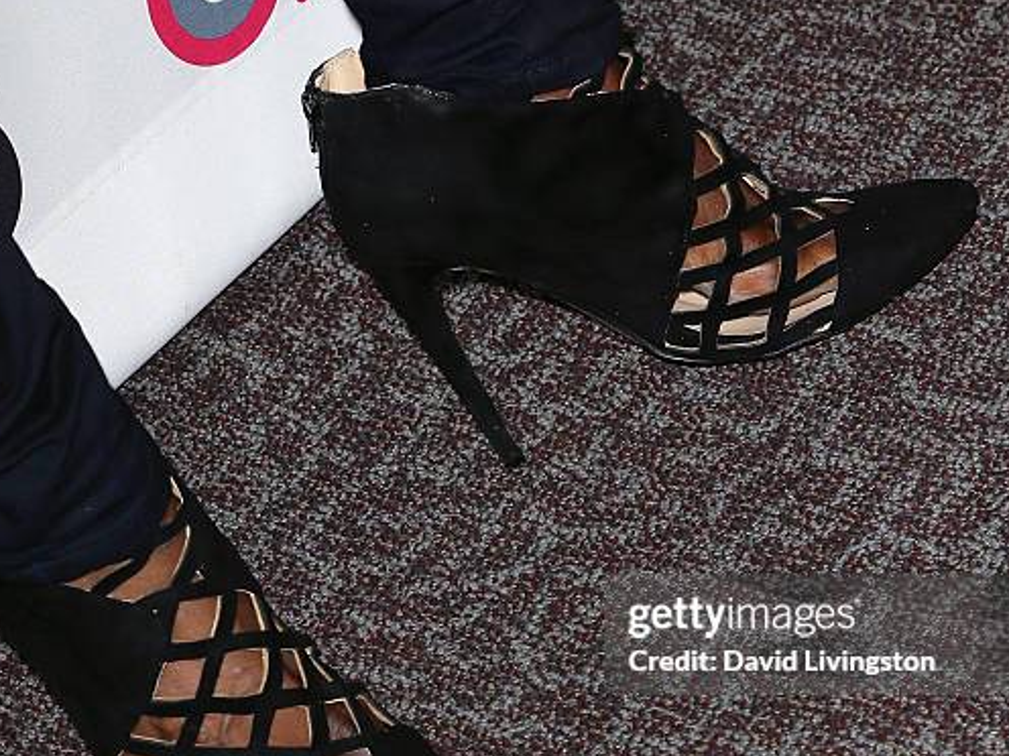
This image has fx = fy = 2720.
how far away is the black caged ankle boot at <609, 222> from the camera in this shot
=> 97.0cm
